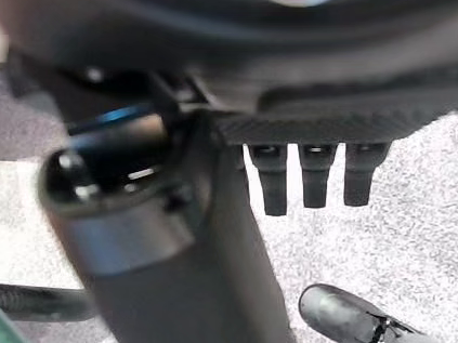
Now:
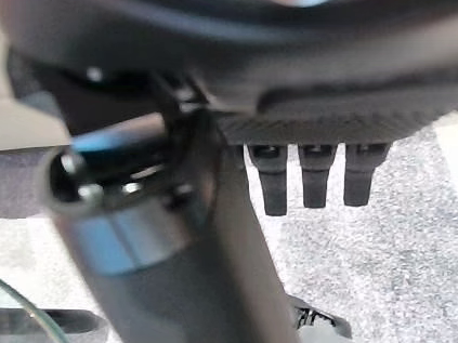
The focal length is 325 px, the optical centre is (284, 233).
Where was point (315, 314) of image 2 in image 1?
[394, 325]
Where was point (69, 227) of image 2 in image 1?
on the gripper
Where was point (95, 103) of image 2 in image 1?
on the gripper
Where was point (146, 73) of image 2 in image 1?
on the gripper
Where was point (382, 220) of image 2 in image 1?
out of view
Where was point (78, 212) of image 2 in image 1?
on the gripper
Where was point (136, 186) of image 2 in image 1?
moved
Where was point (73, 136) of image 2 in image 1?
on the gripper
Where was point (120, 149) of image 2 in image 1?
on the gripper
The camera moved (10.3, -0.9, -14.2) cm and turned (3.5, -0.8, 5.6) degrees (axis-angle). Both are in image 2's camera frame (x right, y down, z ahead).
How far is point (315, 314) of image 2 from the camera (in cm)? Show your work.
In image 1: (394, 325)
Lens distortion: small
Corrected for the turn = (394, 325) rotated by (-3.5, 0.8, -5.6) degrees = (411, 336)
Shift in x = 411 − 315 = 96 px
Pixels from centre = 411 − 284 = 127 px
Depth = (focal length × move right − pixels from centre × move ahead) ÷ shift = (325 × 10.3 − 127 × (-14.2)) ÷ 96 = (3347.5 − (-1803.4)) ÷ 96 = 5150.9 ÷ 96 = 53.7 cm
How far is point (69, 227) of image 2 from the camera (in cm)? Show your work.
In image 1: it moves with the camera, so can't triangulate
Depth by eye ≈ 5.5 cm
